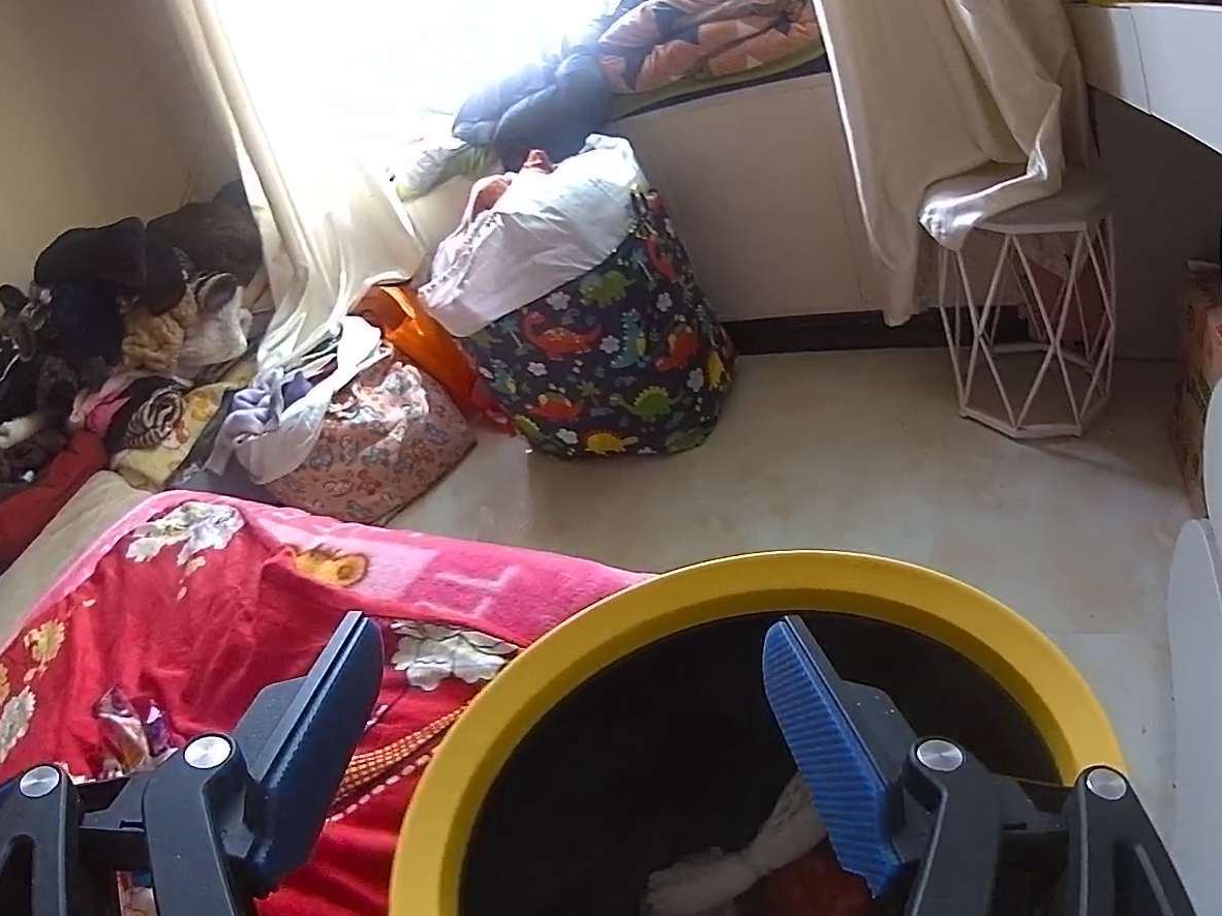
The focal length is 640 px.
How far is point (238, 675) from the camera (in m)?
0.374
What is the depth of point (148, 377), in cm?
150.7
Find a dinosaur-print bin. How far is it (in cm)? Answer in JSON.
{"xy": [620, 361], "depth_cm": 117.0}
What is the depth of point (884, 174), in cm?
92.1
